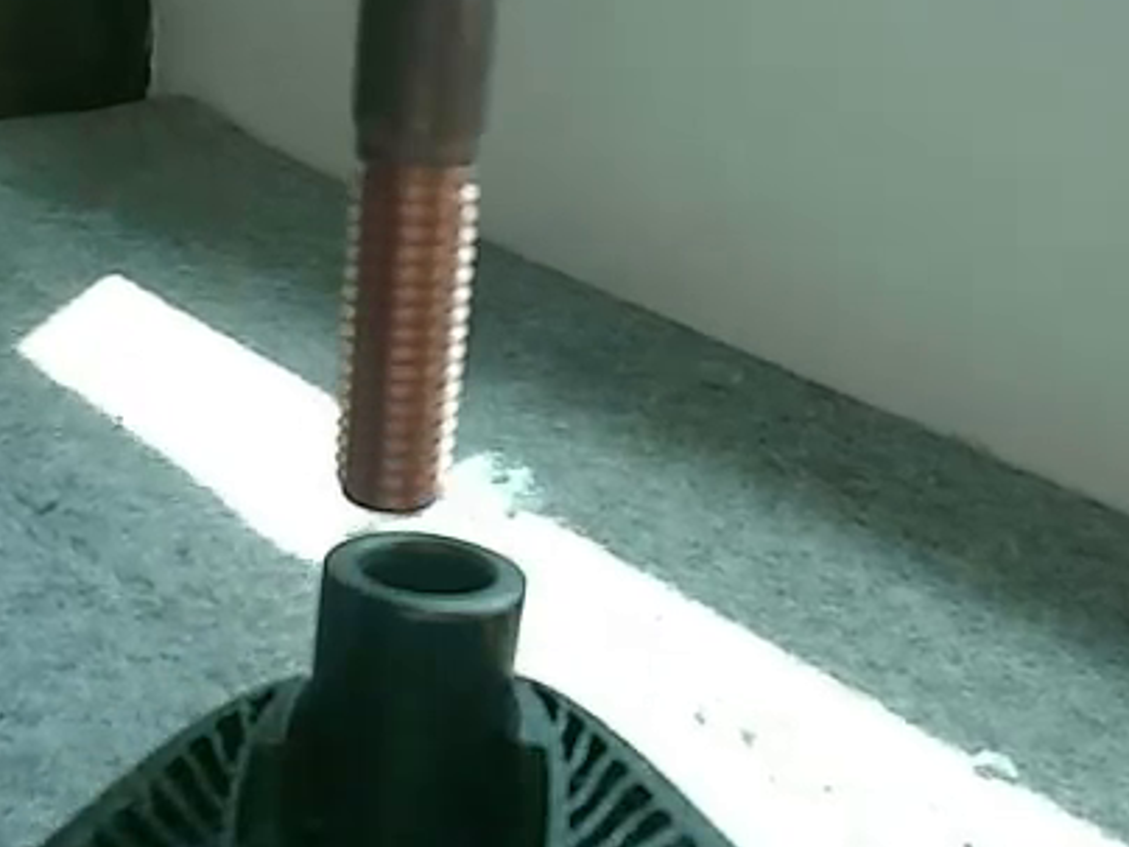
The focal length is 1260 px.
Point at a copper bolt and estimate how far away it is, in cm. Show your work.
Location: (409, 289)
Opposite edges: (385, 511), (419, 169)
Size in the image = sqrt((419 - 385)**2 + (511 - 169)**2) = 344 px
Physical size ~ 2.8 cm
Depth = focal length * physical size / size in the image = 1260 * 2.8 / 344 = 10.3 cm
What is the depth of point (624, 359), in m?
0.525
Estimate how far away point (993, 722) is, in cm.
34.8
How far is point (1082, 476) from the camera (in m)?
0.467
